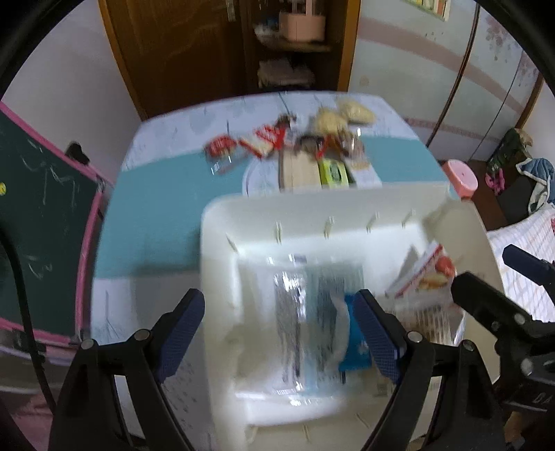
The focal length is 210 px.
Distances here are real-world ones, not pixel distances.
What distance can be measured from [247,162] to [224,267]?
186 millimetres

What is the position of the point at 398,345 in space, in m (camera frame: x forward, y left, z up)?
(0.064, -0.047, -0.042)

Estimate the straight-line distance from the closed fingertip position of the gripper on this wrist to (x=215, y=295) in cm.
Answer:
6.7

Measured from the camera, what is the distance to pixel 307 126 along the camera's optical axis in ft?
1.222

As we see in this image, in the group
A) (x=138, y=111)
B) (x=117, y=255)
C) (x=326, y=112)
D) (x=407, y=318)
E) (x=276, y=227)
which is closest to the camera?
(x=407, y=318)

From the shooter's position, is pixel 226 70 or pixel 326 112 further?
pixel 226 70

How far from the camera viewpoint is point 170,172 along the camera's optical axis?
1.072 ft

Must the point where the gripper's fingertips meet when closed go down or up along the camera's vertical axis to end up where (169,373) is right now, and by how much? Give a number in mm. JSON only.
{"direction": "down", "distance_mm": 21}

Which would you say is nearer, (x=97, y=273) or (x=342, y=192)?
(x=342, y=192)

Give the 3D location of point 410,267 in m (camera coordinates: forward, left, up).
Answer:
(0.237, -0.175, -0.042)

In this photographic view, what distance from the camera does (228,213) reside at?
0.654 feet

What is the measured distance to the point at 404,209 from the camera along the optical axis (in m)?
0.232

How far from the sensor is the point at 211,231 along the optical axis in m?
0.187

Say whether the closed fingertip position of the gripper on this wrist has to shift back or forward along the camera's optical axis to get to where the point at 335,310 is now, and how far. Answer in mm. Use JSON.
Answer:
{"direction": "forward", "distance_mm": 56}

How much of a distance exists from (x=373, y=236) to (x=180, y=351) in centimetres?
25.4

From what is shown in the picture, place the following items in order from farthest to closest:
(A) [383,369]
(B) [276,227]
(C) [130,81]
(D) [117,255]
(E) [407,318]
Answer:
(C) [130,81]
(D) [117,255]
(B) [276,227]
(E) [407,318]
(A) [383,369]

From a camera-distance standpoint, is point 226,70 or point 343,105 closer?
point 343,105

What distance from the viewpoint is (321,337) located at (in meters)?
0.176

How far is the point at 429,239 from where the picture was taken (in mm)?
253

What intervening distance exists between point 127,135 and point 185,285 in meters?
1.422

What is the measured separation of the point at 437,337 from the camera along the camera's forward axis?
13.7 centimetres

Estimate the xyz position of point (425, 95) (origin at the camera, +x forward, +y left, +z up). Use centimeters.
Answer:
(77.1, -82.7, 77.2)

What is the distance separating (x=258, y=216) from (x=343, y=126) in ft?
0.836

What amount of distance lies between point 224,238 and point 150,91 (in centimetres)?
156.2

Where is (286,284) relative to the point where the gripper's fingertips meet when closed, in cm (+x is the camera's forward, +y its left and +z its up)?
(7.3, -1.1, -1.3)

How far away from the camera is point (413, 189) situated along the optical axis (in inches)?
7.93

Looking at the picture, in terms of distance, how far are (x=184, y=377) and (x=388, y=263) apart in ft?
0.921
